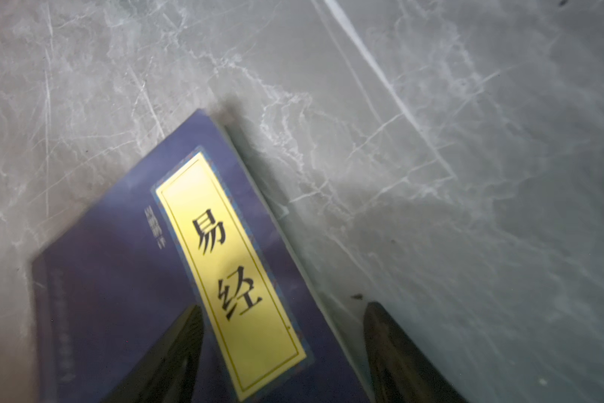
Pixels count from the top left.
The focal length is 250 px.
1. If someone accidentally deleted half the image and the blue book vanished, which half went, right or left?
(A) left (B) right
(A) left
2. Which way should the wrist camera pan, left or right, to push the blue book out of the image soonest?
(A) left (B) right
(B) right
